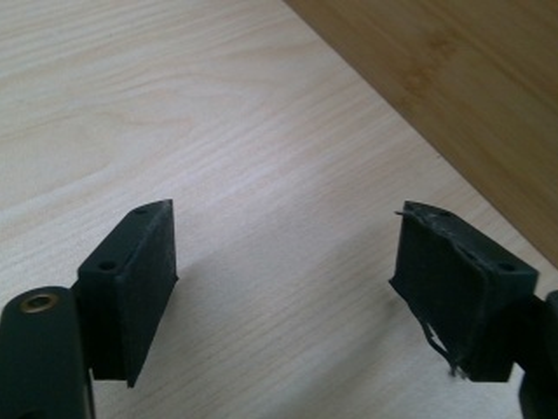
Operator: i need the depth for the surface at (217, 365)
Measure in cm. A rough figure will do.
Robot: 10
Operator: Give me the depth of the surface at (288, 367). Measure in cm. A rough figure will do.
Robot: 10
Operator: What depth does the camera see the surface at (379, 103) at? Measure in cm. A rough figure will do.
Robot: 15
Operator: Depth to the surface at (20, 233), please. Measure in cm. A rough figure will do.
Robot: 11
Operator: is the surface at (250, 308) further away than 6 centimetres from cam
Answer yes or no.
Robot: yes
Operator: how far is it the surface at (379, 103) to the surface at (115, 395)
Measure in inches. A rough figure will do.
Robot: 5
